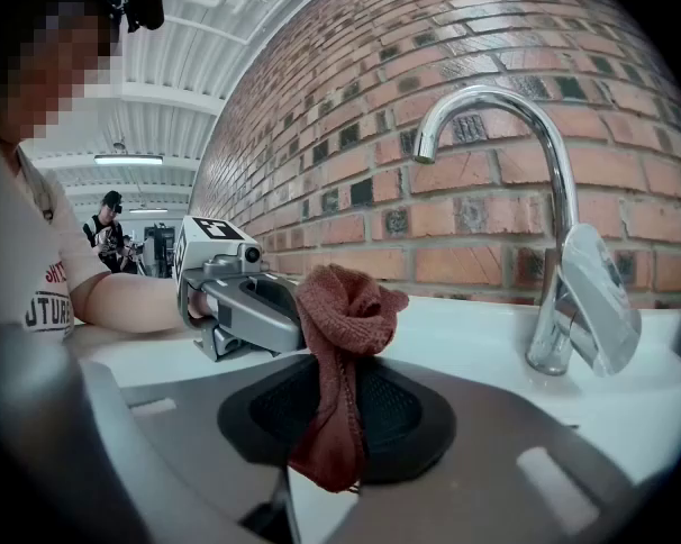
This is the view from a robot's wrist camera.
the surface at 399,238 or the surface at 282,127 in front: surface at 399,238
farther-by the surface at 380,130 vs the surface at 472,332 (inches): 2.7
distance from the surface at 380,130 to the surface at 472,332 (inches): 13.0
